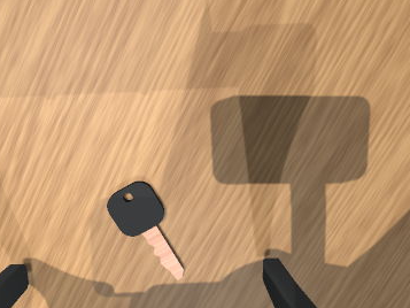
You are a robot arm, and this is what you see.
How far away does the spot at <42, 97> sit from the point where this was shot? roughly 0.122 m
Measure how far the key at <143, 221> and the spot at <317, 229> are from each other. roughly 0.079 m
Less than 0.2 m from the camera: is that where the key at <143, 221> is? yes
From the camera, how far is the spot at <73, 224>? roughly 0.131 m
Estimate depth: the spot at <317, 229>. roughly 0.143 m
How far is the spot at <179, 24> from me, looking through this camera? roughly 0.124 m
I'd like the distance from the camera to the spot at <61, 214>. roughly 0.130 m
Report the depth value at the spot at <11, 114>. roughly 0.122 m
